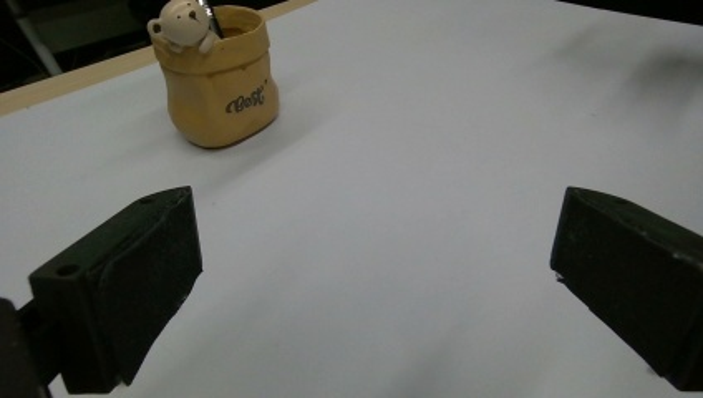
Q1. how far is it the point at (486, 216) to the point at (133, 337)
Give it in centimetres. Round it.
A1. Roughly 20 cm in a straight line.

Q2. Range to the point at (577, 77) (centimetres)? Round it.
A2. Maybe 35 cm.

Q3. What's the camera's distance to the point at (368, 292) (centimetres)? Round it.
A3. Roughly 19 cm.

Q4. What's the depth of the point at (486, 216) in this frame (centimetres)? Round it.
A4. It's roughly 22 cm from the lens.

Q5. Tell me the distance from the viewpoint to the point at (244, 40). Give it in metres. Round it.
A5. About 0.24 m from the camera.

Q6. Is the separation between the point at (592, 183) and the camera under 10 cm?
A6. No

